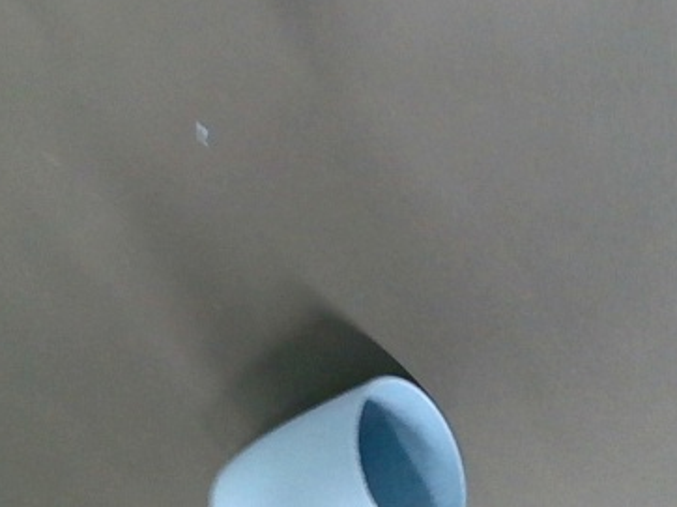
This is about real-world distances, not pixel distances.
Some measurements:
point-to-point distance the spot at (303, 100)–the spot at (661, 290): 15.2 centimetres.
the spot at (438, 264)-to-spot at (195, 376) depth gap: 6.2 centimetres.
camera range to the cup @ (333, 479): 28.6 centimetres.
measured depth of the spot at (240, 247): 31.2 centimetres.
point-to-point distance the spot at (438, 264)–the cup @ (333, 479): 9.6 centimetres.
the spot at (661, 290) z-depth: 27.4 centimetres.
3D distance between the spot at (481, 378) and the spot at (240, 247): 11.9 centimetres.
